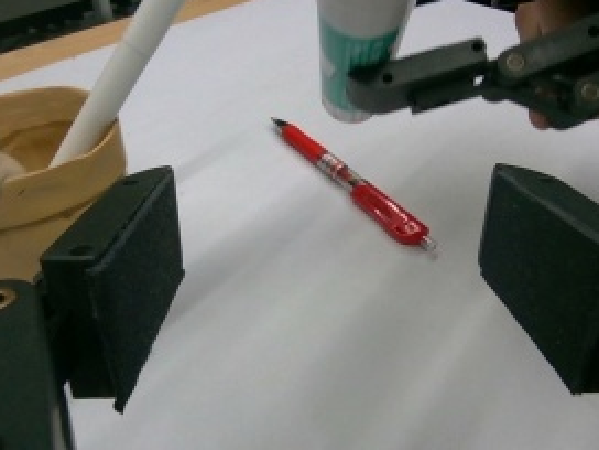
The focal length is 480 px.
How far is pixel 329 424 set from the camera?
0.602 ft

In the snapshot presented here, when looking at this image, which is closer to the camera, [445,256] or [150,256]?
[150,256]

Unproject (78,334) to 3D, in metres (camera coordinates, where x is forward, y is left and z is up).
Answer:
(0.076, 0.035, -0.017)

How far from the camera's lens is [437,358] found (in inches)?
8.13

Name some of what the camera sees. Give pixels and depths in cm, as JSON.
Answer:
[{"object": "red pen", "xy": [357, 181], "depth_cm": 28.0}, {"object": "white pen", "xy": [120, 65], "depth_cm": 17.9}]

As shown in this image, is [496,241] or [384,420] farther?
[384,420]

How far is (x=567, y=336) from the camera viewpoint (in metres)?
0.084

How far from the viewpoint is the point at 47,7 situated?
1578 mm

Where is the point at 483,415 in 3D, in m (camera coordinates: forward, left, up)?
(0.188, -0.072, -0.075)

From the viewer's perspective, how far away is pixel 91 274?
0.072m

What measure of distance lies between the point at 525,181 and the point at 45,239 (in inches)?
6.52

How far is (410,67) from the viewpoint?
13.7 centimetres

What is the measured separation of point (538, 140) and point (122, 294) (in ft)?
1.086

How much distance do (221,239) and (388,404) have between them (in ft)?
0.393

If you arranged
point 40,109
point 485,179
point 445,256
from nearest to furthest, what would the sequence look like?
point 40,109 → point 445,256 → point 485,179

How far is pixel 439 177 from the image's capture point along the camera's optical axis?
0.986ft

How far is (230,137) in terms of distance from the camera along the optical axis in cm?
32.8

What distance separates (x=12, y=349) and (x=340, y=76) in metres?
0.115
